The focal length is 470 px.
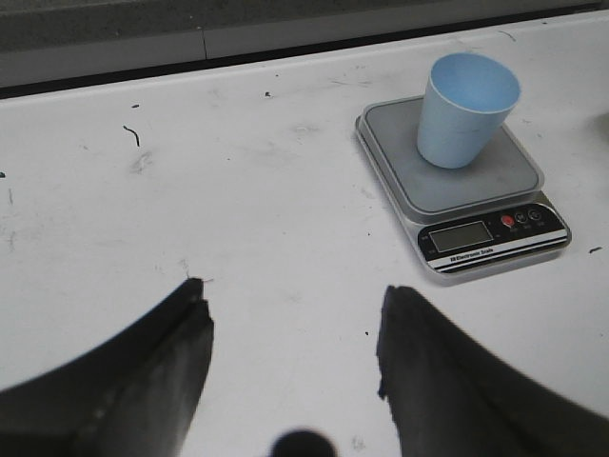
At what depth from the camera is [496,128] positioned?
1.300ft

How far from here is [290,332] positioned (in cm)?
37.8

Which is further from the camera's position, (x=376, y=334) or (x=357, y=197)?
(x=357, y=197)

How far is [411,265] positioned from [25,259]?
0.335m

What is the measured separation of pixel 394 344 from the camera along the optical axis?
11.1cm

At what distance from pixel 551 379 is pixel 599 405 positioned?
3.7 centimetres

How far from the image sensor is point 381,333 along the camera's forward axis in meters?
0.122

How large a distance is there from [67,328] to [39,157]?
0.193m

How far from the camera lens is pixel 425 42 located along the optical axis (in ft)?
2.047

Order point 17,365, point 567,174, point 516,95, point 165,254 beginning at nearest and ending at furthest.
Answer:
point 17,365 → point 516,95 → point 165,254 → point 567,174

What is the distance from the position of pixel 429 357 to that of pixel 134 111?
1.610 feet

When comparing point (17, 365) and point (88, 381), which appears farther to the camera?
point (17, 365)

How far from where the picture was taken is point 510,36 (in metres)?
0.646

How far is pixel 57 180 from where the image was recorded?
1.487ft

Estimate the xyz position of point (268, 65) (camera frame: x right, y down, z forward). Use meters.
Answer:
(-0.045, -0.175, 0.577)

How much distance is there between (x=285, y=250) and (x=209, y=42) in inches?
10.93

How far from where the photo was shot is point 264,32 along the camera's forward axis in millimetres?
554

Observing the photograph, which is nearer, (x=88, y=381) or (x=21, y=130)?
(x=88, y=381)

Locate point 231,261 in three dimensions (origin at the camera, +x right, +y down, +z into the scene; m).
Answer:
(-0.065, 0.048, 0.412)

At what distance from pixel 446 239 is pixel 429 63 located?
0.930 feet

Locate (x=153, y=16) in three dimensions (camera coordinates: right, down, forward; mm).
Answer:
(-158, -199, 490)

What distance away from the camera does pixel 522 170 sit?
1.467 ft

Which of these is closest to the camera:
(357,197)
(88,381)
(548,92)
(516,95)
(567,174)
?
(88,381)
